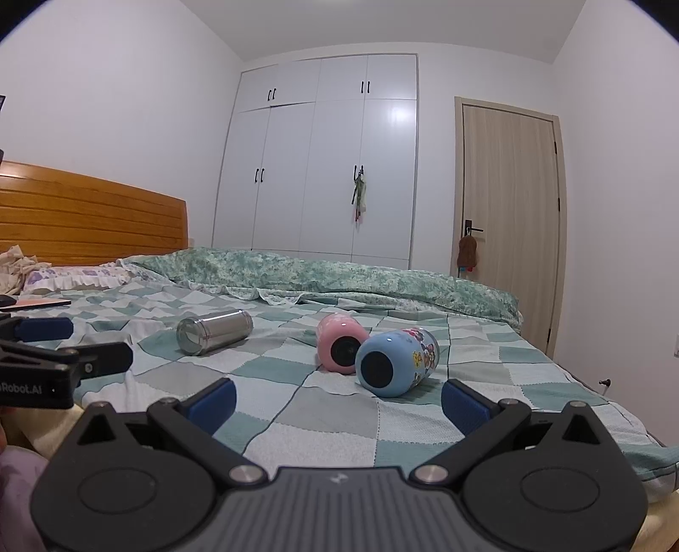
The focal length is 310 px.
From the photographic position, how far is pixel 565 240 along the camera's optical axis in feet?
6.34

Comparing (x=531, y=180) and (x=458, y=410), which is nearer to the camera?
(x=458, y=410)

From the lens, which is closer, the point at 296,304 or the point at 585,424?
the point at 585,424

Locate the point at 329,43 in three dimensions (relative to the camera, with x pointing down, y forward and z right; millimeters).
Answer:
(-2481, 2197, -102)

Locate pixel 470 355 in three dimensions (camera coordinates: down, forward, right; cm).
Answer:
(8.7, 53.7, 23.6)

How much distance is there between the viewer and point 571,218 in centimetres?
189.3

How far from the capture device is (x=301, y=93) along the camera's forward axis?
2.34 meters

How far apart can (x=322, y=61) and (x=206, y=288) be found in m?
2.47

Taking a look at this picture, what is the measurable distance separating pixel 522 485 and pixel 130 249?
2.15 metres

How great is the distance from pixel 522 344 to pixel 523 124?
7.487ft

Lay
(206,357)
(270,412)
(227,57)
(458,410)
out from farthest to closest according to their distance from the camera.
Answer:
1. (227,57)
2. (206,357)
3. (270,412)
4. (458,410)

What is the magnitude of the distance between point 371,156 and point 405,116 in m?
0.46

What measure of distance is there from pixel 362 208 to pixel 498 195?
104.9cm

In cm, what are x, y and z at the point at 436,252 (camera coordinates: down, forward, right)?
(-39.6, 220.5, 69.5)

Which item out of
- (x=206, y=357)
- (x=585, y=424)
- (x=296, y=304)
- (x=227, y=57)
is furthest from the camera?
(x=227, y=57)

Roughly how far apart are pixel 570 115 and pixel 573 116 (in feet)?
0.22

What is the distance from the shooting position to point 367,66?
2.17m

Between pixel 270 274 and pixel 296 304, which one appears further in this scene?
pixel 270 274

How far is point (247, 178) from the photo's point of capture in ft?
8.29

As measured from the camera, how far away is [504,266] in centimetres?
208.7

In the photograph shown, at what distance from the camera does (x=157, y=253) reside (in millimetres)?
1919

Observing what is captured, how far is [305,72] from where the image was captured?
230.8cm

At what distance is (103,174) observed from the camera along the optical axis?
1.41m
